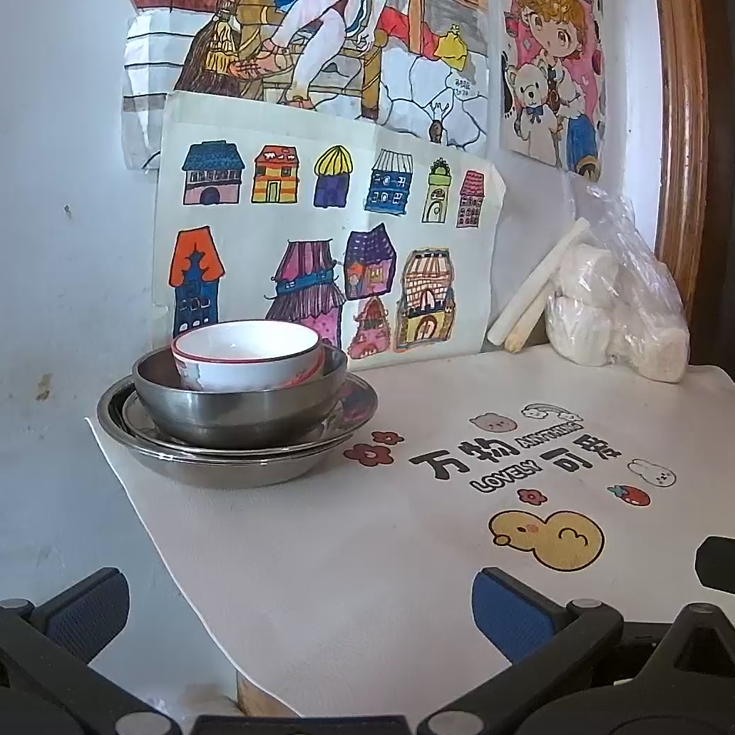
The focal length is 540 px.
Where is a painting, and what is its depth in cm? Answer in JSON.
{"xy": [379, 38], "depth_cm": 36.6}
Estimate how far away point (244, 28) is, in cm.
30.8
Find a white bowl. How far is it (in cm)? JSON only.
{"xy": [224, 363], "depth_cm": 27.7}
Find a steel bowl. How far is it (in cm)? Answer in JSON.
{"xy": [201, 418], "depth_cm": 27.1}
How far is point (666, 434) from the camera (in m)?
0.405
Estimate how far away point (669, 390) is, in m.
0.527
